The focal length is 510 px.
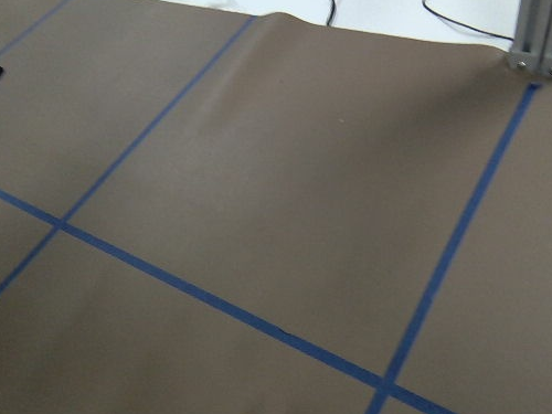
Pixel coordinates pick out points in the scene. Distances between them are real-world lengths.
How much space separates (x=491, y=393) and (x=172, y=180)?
37.5 cm

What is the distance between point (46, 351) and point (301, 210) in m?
0.274

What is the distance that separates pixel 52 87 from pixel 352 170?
463 mm

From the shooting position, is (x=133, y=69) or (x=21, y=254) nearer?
(x=21, y=254)

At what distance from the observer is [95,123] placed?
0.656m

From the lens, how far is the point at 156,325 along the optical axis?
467 millimetres

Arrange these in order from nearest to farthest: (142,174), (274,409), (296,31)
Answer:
(274,409) → (142,174) → (296,31)

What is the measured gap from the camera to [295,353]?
418 mm

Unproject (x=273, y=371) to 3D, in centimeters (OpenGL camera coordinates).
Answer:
(-0.2, -13.5, -41.4)

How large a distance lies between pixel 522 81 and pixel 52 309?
52.8 centimetres

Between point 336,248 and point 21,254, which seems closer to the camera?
point 336,248

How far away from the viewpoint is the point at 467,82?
0.538 metres

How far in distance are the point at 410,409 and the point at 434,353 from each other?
4.7cm

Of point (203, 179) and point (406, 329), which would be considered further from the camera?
point (203, 179)

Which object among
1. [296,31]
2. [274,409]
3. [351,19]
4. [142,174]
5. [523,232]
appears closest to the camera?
[274,409]

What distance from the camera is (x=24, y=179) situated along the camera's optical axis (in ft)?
2.056

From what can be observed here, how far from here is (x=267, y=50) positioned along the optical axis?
653 millimetres

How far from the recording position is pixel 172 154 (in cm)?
58.8

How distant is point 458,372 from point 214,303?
21.5 centimetres

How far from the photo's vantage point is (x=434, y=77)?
1.816 ft

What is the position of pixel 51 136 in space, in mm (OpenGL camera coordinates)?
(-287, 90, -662)

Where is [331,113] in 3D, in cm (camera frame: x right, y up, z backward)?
(6.2, 10.4, -56.3)

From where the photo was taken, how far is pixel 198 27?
0.723 m
